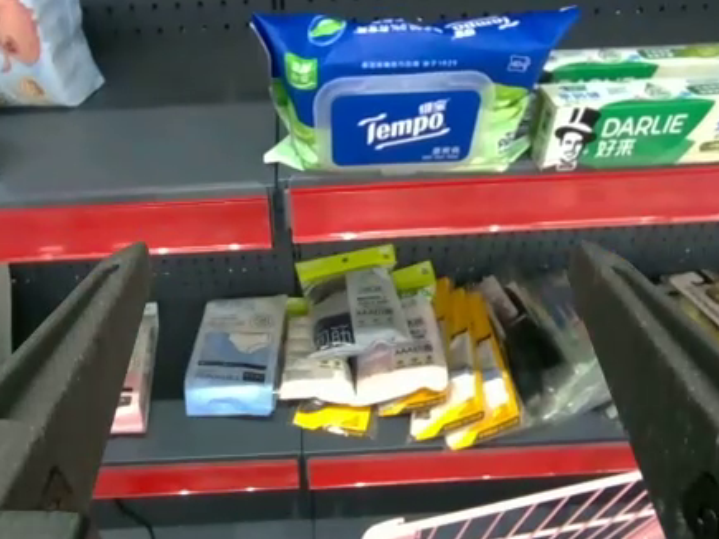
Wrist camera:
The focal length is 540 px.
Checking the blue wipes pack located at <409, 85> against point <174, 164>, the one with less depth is the blue wipes pack located at <409, 85>.
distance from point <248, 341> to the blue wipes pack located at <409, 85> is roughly 0.498 m
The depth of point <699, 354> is 0.096 m.
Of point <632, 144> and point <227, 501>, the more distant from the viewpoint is point <227, 501>.
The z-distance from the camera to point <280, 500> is 0.990 m.
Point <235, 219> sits 0.401 m from the camera.
